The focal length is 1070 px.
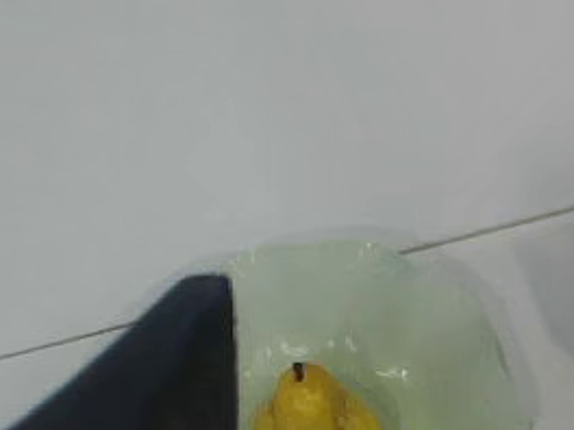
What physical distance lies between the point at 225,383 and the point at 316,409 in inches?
17.85

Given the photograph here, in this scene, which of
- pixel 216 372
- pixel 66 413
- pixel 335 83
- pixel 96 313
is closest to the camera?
pixel 66 413

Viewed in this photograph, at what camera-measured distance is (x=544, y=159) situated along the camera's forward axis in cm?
73.9

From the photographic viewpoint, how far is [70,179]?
0.742 metres

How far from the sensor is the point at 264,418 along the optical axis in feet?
1.976

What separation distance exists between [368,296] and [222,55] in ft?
0.792

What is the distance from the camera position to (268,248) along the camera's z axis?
654 millimetres

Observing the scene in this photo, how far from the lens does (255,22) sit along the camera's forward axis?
0.813 metres

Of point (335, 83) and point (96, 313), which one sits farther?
point (335, 83)

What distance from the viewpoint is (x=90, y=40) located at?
2.647 ft

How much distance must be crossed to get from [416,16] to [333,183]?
0.552ft

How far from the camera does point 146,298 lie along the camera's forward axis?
694 millimetres

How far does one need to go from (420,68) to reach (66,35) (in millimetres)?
261

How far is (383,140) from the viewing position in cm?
75.2

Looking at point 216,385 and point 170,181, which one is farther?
point 170,181

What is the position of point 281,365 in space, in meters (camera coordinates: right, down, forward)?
(-0.002, 0.088, 0.660)

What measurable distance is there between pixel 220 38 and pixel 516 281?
289 millimetres

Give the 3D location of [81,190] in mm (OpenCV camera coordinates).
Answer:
(-133, -18, 738)

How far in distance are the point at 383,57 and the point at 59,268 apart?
27.0 centimetres

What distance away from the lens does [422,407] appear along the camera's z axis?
640 mm

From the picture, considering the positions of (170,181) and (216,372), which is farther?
(170,181)

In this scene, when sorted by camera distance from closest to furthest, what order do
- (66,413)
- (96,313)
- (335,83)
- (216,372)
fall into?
(66,413)
(216,372)
(96,313)
(335,83)

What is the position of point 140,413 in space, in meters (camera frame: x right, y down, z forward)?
(-0.012, 0.016, 0.094)
